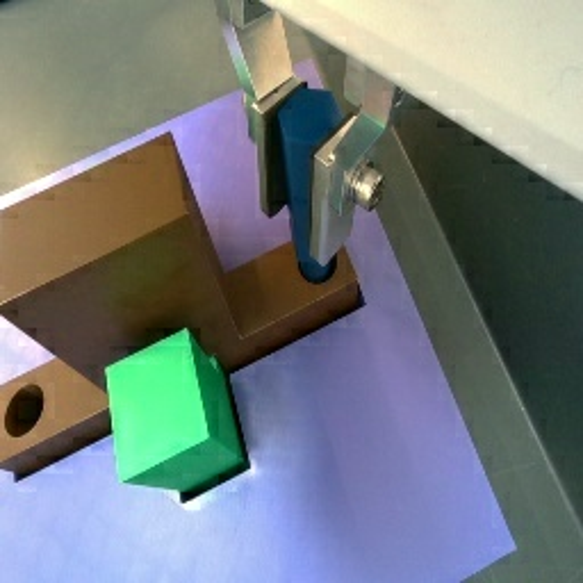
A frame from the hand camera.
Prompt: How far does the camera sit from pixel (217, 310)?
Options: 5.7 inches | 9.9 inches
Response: 5.7 inches

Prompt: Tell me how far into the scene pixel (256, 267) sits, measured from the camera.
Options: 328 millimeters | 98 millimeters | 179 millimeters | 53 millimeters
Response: 179 millimeters

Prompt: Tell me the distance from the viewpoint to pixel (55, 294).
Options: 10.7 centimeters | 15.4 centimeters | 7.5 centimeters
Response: 10.7 centimeters

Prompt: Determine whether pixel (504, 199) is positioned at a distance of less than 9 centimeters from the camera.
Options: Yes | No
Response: No

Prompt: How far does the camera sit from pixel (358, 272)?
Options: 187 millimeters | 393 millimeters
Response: 187 millimeters

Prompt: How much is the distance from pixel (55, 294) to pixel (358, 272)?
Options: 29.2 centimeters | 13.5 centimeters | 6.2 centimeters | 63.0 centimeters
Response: 13.5 centimeters

